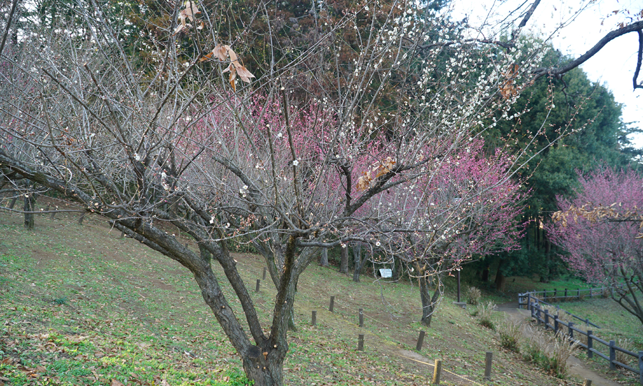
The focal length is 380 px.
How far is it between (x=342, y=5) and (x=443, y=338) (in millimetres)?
9087

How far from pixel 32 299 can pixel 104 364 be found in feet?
10.2

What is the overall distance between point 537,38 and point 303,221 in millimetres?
3777

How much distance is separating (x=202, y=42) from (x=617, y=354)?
42.1 ft

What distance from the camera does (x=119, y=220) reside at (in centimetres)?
371

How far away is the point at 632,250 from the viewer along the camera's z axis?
12172mm

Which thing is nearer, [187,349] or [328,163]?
[328,163]

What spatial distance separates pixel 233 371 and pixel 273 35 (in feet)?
15.8

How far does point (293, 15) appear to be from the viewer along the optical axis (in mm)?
12328

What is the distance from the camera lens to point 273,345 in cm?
477

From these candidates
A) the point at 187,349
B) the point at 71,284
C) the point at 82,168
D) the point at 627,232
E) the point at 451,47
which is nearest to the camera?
the point at 82,168

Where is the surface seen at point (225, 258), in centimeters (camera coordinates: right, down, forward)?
(-128, 87, 509)

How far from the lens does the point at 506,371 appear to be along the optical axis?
8812 mm

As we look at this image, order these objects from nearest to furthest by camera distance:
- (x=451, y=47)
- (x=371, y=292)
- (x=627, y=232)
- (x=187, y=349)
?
1. (x=451, y=47)
2. (x=187, y=349)
3. (x=627, y=232)
4. (x=371, y=292)

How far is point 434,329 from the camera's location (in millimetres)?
11703

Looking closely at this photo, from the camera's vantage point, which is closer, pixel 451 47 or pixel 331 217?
pixel 331 217

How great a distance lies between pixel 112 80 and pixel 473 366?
33.6ft

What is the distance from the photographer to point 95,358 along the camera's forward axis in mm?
5125

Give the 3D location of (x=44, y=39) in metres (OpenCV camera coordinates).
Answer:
(-5.49, -3.04, 7.52)

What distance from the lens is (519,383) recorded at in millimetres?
8031

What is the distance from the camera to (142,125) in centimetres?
515

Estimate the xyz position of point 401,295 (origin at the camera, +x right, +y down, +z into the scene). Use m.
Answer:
(3.58, 4.61, 17.08)

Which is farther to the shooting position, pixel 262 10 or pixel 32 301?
pixel 32 301
